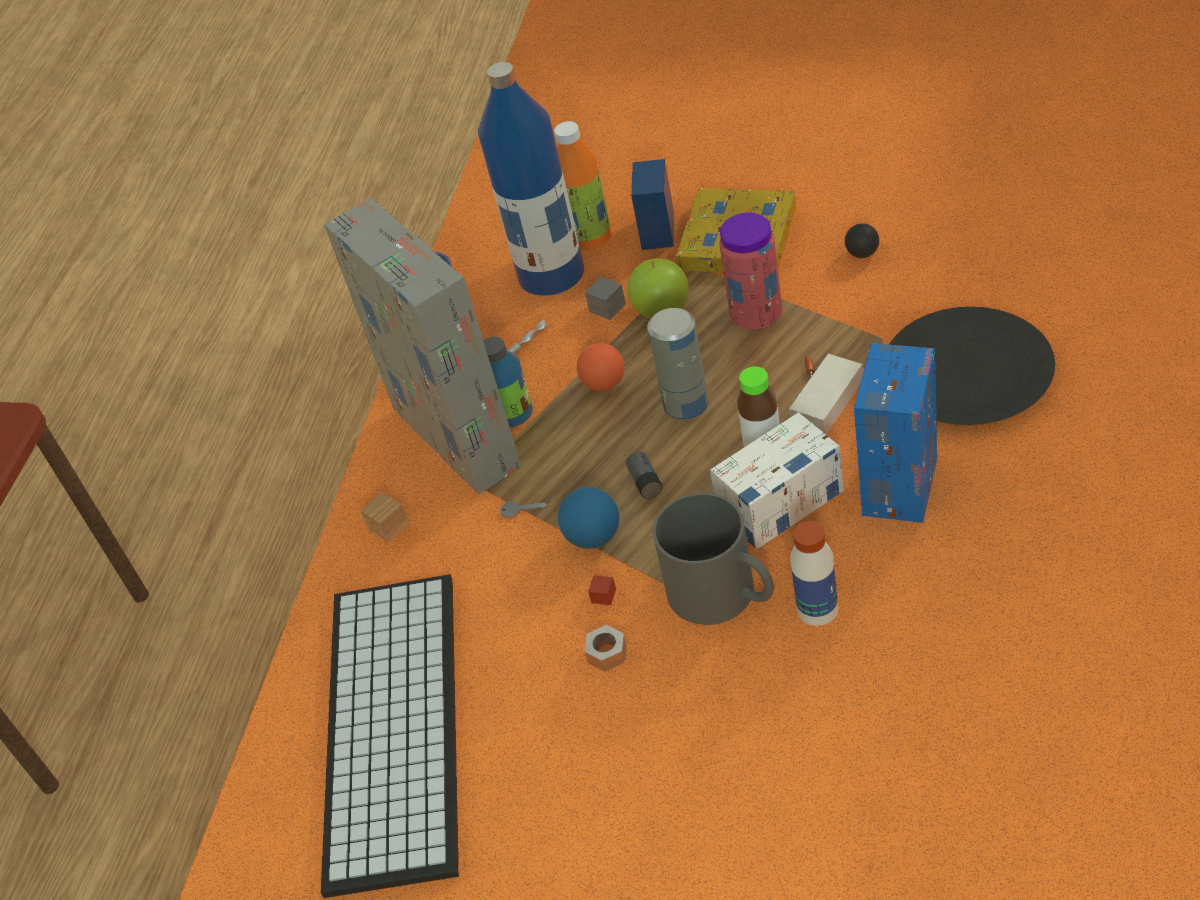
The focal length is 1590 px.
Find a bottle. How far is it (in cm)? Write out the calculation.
Pixel: (756, 405)
Opposite edges: (751, 367), (762, 435)
Span in the image = √((762 − 751)² + (435 − 367)²) = 69 px
True span ≈ 7.8 cm
Depth = focal length × true span / span in the image = 1590 × 7.8 / 69 = 179.7 cm
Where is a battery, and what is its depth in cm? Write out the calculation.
Pixel: (643, 475)
Opposite edges: (633, 454), (654, 496)
Span in the image = √((654 − 633)² + (496 − 454)²) = 47 px
True span ≈ 5.4 cm
Depth = focal length × true span / span in the image = 1590 × 5.4 / 47 = 182.7 cm
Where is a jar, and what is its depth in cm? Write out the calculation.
Pixel: (750, 271)
Opposite edges: (742, 213), (759, 328)
Span in the image = √((759 − 742)² + (328 − 213)²) = 116 px
True span ≈ 14.3 cm
Depth = focal length × true span / span in the image = 1590 × 14.3 / 116 = 196.0 cm
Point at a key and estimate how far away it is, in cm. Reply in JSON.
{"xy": [515, 508], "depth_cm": 178.8}
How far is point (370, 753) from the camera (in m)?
1.585
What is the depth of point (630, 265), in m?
2.046
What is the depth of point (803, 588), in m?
1.577
